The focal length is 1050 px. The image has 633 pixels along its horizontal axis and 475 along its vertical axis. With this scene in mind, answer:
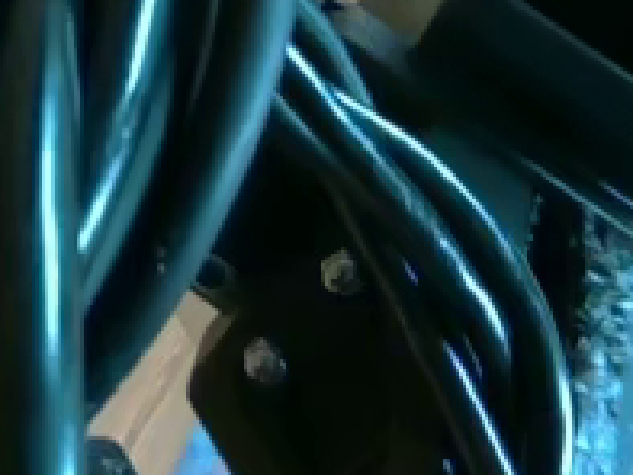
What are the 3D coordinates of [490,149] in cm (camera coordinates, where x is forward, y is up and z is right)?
(17.4, 1.4, 2.6)

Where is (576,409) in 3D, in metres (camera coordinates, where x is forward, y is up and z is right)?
(0.150, -0.022, 0.032)

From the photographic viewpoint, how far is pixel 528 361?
14.6 centimetres

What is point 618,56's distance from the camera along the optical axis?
0.577 feet

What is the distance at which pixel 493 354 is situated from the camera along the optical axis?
0.14 metres

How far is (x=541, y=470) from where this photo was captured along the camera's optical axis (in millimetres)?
140

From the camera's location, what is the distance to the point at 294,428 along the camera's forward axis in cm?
17.0

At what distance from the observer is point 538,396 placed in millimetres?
144

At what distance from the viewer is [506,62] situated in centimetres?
18.4

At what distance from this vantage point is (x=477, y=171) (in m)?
0.17

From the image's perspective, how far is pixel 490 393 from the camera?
145 millimetres
